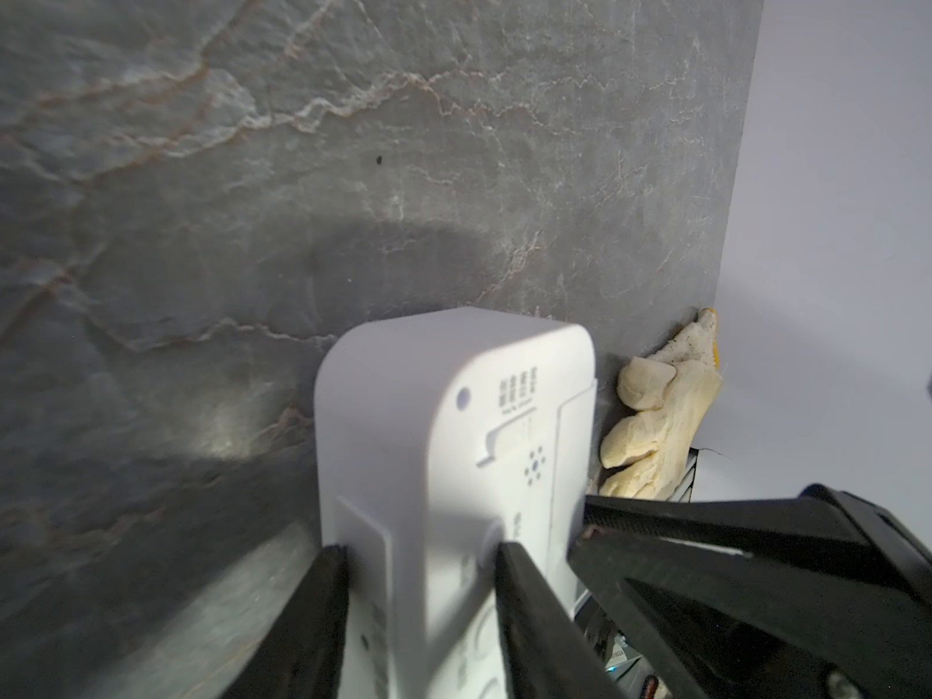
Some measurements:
move to the alarm at 454,424 in tool frame (inches): 0.3 to the right, 1.7 up, 0.1 back
